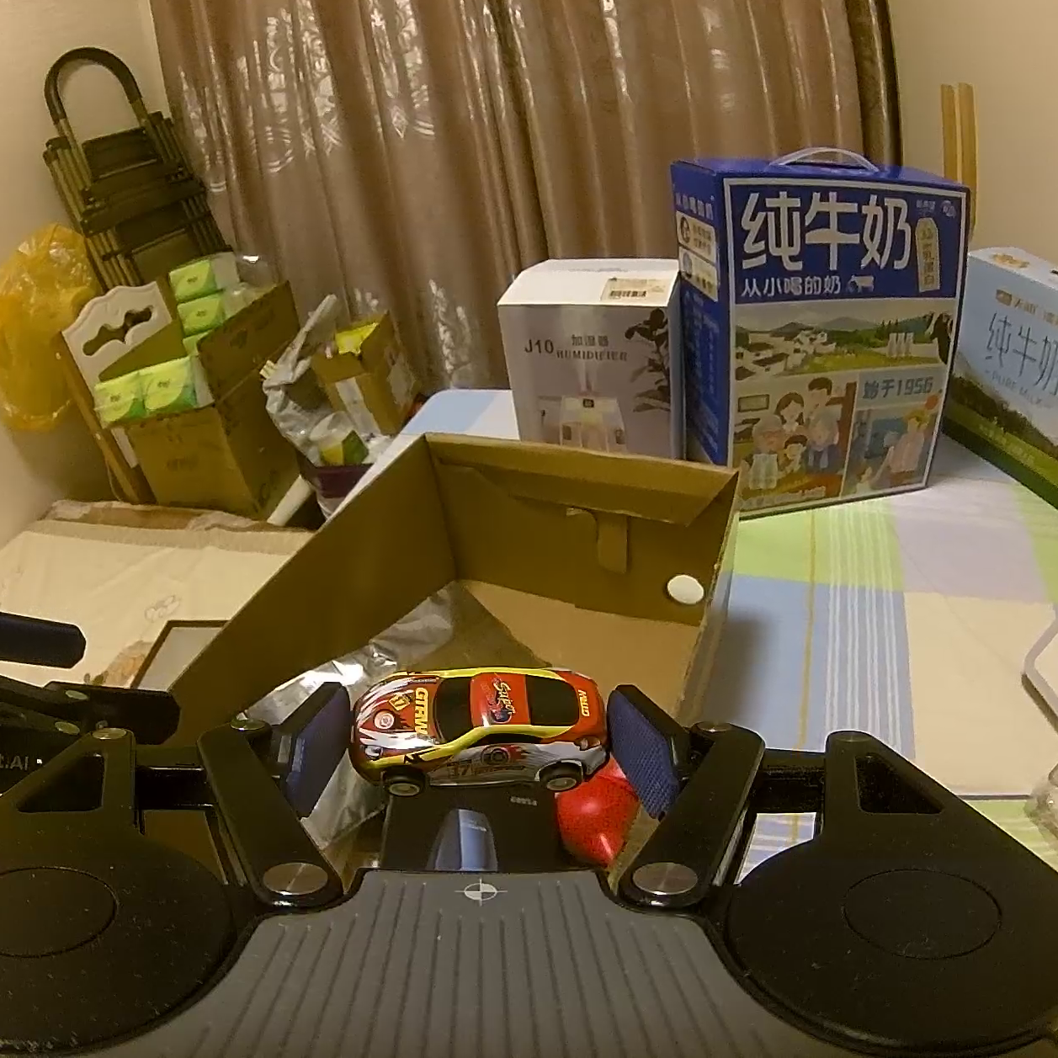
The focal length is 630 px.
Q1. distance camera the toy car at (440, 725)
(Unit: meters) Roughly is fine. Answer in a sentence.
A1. In this image, the depth of the toy car at (440, 725) is roughly 0.13 meters.

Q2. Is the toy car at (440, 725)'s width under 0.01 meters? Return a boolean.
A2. False

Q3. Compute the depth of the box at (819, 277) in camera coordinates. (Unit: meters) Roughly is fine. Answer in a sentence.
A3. Measured from the camera, the box at (819, 277) is 0.36 meters away.

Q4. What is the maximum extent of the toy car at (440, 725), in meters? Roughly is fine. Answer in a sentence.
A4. End to end, the toy car at (440, 725) spans about 0.05 meters.

